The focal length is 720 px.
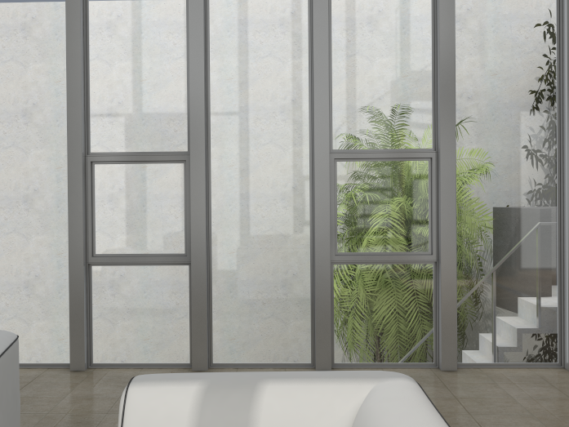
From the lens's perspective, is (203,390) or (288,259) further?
(288,259)

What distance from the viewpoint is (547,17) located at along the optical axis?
17.8 feet

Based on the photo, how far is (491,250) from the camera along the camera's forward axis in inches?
215

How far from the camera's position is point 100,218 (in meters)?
5.43

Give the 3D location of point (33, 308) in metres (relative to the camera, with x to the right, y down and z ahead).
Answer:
(-1.91, 0.72, 5.44)

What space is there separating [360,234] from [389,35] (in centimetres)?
150

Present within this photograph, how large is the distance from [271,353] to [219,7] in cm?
263

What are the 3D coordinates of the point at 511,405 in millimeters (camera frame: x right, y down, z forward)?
(1379, 1167, 4490)

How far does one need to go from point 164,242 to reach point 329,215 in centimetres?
126

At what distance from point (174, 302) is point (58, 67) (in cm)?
198

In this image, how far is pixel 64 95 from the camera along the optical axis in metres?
5.40

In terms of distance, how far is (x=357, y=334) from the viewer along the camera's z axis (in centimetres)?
546

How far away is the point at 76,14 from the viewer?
5274 mm

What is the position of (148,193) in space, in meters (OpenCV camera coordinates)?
(-1.02, -0.15, 5.43)

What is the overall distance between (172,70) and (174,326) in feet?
6.34

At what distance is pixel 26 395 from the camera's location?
4.67m

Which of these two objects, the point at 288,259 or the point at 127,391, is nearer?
the point at 127,391

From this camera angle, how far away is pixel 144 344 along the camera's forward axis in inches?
215

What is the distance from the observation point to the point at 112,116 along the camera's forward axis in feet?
17.7

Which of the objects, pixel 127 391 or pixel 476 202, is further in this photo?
pixel 476 202

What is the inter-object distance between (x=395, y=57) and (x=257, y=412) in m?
3.76
